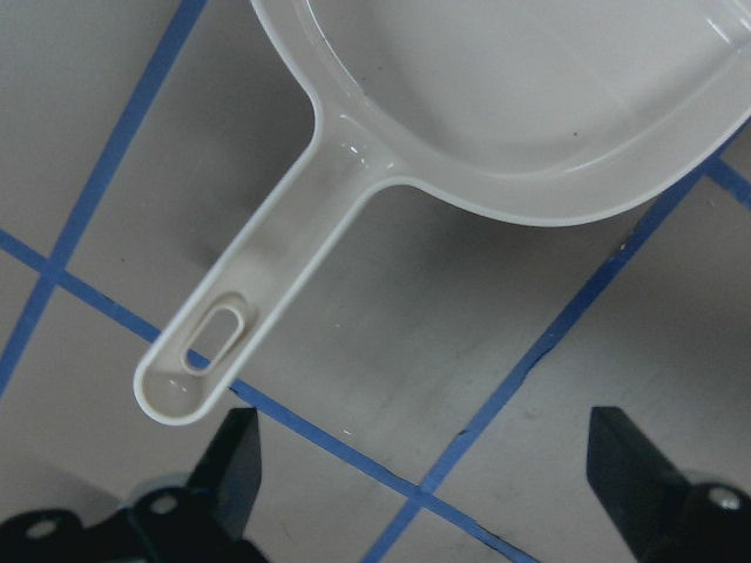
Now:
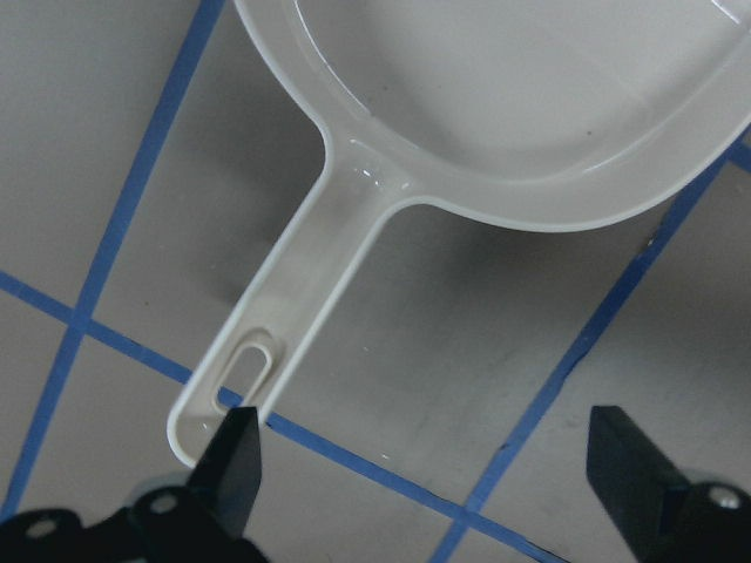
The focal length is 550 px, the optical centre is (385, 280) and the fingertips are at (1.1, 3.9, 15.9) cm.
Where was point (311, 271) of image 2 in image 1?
[290, 241]
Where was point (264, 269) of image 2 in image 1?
[243, 234]
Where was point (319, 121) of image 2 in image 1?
[312, 93]
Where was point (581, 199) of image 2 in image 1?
[561, 197]
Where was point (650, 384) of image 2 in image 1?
[609, 383]
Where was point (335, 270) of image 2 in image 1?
[314, 242]
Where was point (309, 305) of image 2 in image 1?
[285, 273]
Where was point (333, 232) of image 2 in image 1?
[315, 205]
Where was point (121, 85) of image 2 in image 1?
[116, 35]
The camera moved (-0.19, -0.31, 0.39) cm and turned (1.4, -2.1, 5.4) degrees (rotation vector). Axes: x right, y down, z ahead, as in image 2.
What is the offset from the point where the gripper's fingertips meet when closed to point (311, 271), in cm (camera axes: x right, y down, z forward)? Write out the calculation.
Match in image 1: (290, 241)
Lens distortion: small
Without the rotation = (290, 241) rotated by (-1.4, 2.1, -5.4) degrees = (308, 263)
Shift in y = 263 − 271 = -8 px, too small to triangulate
Depth by eye ≈ 21.0 cm
Right of the camera = (x − centre x) × depth ÷ focal length = (311 − 385) × 21.0 ÷ 550 = -2.8 cm
Down from the camera = (y − centre y) × depth ÷ focal length = (271 − 280) × 21.0 ÷ 550 = -0.3 cm
Offset = (right, down, depth) − fingertips = (-2.8, -0.3, 21.0) − (1.1, 3.9, 15.9) = (-3.9, -4.2, 5.1) cm
Between the fingers? no
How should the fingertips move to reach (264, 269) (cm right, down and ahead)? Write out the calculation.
Match in image 1: (243, 234)
Lens distortion: small
Without the rotation = (243, 234) rotated by (-1.4, 2.1, -5.4) degrees = (261, 260)
Shift in y = 260 − 269 = -9 px, too small to triangulate
Depth by eye ≈ 19.9 cm
Right of the camera = (x − centre x) × depth ÷ focal length = (264 − 385) × 19.9 ÷ 550 = -4.4 cm
Down from the camera = (y − centre y) × depth ÷ focal length = (269 − 280) × 19.9 ÷ 550 = -0.4 cm
Offset = (right, down, depth) − fingertips = (-4.4, -0.4, 19.9) − (1.1, 3.9, 15.9) = (-5.5, -4.3, 4.0) cm
Between the fingers? no
